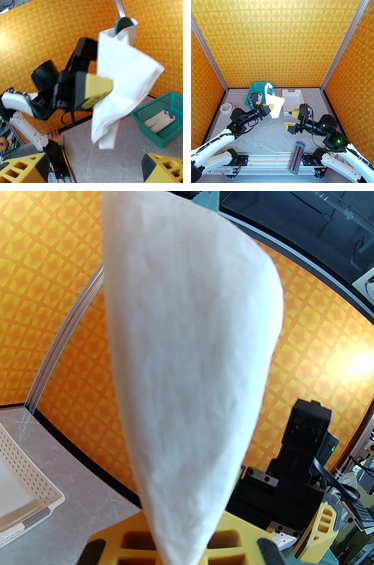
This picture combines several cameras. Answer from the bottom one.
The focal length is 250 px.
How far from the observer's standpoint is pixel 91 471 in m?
0.705

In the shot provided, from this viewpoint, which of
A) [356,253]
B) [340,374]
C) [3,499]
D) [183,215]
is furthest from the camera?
[356,253]

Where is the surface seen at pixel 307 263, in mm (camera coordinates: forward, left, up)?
(1886, -1136, 1074)

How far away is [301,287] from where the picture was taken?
0.668 m

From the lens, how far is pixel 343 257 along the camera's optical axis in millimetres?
2210

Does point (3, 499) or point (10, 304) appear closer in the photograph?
point (3, 499)

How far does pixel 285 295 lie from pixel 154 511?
0.754m

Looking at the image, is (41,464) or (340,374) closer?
(41,464)

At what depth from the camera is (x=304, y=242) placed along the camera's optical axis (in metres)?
2.411

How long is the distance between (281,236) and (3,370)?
2.336m

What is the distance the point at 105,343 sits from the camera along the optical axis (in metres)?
0.753

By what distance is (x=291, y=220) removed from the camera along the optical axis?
7.930ft

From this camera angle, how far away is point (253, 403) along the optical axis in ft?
0.175

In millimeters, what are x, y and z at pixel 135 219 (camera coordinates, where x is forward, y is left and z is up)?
(48, 12, 38)

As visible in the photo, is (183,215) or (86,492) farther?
(86,492)

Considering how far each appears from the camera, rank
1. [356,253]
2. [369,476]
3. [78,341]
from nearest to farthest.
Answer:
[369,476], [78,341], [356,253]

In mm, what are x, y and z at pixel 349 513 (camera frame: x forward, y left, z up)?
(498, -485, -386)

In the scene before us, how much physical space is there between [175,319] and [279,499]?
0.233 m

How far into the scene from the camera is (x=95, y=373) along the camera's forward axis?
757 mm

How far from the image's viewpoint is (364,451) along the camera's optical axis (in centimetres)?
59.6

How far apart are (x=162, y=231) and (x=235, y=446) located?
5.1cm

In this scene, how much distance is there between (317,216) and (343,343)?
8.274 feet

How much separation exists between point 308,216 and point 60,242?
294.5 centimetres
